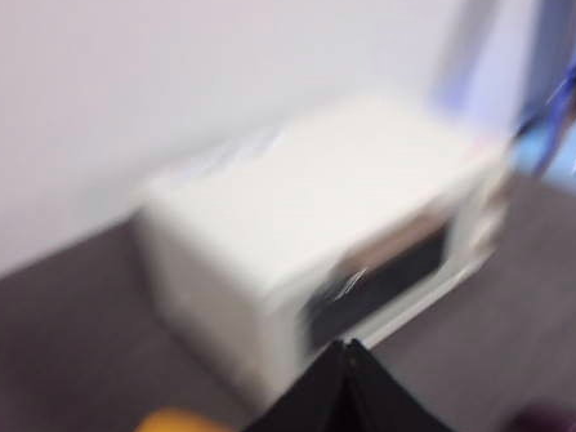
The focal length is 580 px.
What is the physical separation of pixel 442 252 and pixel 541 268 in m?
0.20

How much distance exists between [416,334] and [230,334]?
227mm

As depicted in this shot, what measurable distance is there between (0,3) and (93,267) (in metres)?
0.33

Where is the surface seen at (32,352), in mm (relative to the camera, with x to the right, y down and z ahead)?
(-285, 155, 687)

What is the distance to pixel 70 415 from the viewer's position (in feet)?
2.02

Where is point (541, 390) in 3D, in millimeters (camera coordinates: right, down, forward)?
(272, 187, 602)

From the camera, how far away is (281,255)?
494mm

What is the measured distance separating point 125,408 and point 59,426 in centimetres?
6.3

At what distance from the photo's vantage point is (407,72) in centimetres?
115.5

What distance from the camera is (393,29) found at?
1071mm

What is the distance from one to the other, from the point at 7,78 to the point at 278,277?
0.42 metres

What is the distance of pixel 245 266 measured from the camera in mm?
490

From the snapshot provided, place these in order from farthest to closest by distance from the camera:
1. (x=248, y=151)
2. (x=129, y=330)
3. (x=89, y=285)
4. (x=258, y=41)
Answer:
1. (x=258, y=41)
2. (x=89, y=285)
3. (x=129, y=330)
4. (x=248, y=151)

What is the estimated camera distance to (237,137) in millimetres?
947

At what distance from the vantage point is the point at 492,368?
0.63 meters

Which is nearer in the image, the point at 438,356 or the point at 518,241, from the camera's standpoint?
the point at 438,356

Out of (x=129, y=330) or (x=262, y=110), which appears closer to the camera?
(x=129, y=330)

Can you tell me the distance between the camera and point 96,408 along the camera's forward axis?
62.3 cm

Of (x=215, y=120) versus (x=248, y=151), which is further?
(x=215, y=120)

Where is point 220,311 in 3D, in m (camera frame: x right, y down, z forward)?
(-0.064, 0.092, 0.570)

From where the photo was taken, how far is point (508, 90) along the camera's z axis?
57.04 inches

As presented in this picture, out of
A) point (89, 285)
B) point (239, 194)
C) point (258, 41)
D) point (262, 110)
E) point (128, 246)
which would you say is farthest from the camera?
point (262, 110)

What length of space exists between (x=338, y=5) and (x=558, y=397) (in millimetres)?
676
